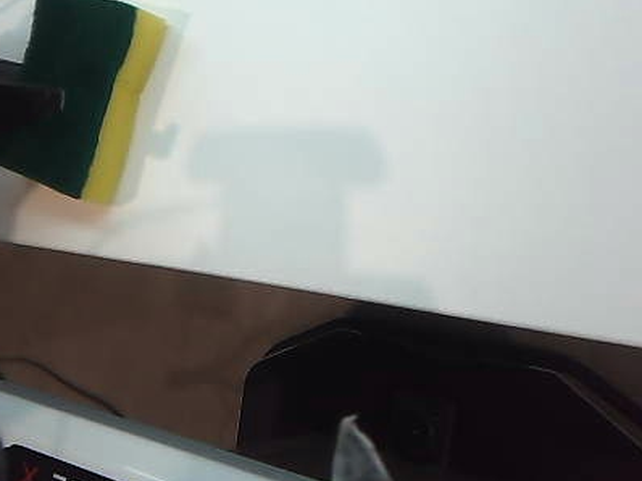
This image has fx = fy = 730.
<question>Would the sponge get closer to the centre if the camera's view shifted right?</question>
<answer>no</answer>
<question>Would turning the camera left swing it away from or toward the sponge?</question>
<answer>toward</answer>
